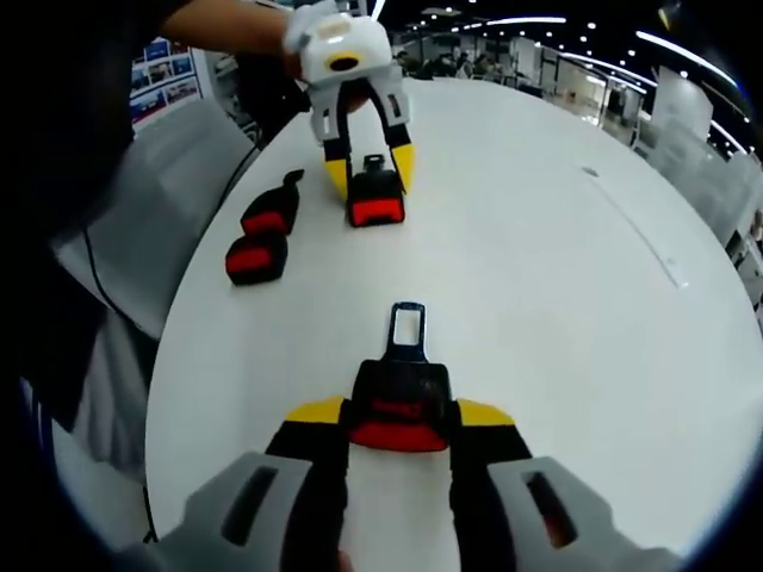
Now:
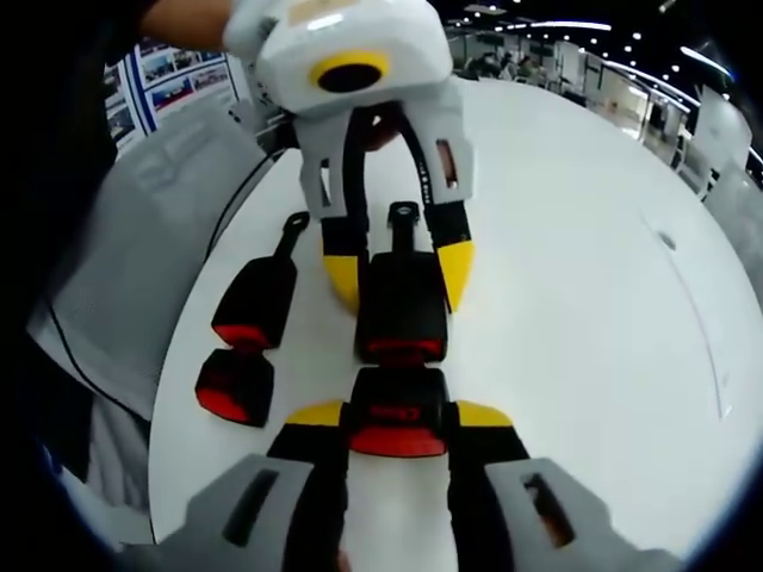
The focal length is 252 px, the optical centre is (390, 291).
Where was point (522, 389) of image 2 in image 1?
[468, 235]
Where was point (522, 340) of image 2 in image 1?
[462, 212]
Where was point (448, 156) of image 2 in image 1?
[395, 103]
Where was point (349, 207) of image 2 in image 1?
[340, 134]
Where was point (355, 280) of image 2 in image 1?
[345, 179]
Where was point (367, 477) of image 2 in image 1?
[364, 294]
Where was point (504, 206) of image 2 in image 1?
[445, 154]
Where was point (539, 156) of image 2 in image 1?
[477, 127]
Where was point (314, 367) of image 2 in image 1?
[318, 241]
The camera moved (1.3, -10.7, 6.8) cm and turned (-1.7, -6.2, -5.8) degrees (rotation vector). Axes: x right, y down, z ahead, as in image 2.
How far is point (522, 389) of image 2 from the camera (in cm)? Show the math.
In image 1: (468, 235)
Lens distortion: too large to triangulate
Estimated depth ≈ 13.1 cm
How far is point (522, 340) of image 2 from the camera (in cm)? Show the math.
In image 1: (462, 212)
Lens distortion: too large to triangulate
Estimated depth ≈ 15.0 cm
